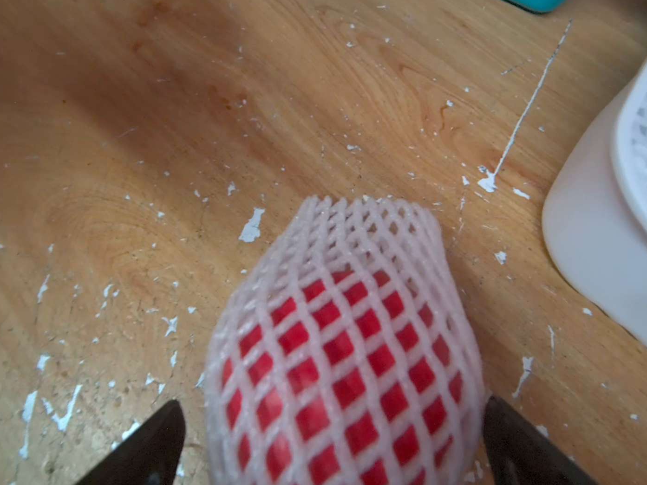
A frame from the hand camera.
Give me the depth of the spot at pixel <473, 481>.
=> About 134 millimeters
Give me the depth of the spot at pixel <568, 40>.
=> About 232 millimeters
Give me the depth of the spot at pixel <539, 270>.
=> About 168 millimeters
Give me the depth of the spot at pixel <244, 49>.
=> About 210 millimeters
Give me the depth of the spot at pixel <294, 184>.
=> About 178 millimeters
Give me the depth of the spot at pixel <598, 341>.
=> About 157 millimeters
